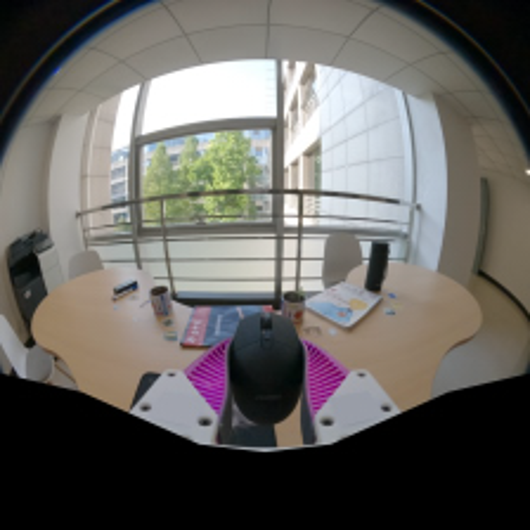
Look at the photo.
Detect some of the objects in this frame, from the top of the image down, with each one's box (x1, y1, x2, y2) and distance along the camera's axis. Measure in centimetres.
- metal railing: [78, 189, 419, 303]; 181.4 cm
- white chair: [322, 232, 362, 289]; 152.5 cm
- black cylindrical speaker: [364, 241, 390, 291]; 74.5 cm
- magazine: [305, 282, 383, 327]; 69.8 cm
- mug: [149, 286, 173, 317]; 61.6 cm
- mug: [282, 291, 305, 324]; 59.0 cm
- magazine: [180, 305, 272, 348]; 58.9 cm

